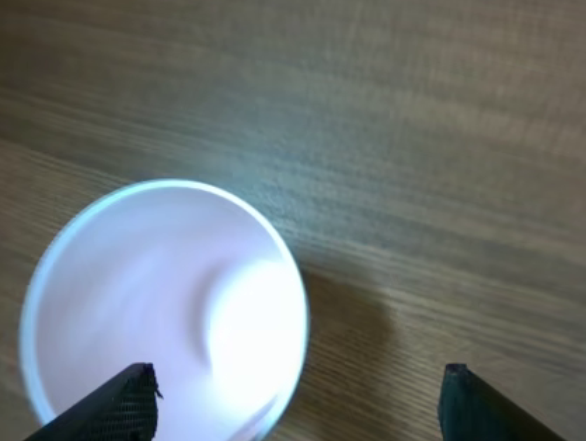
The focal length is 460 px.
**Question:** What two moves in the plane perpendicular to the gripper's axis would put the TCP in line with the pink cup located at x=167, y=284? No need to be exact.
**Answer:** Left: 5cm, down: 3cm.

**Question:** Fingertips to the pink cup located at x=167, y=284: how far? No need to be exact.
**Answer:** Around 10cm.

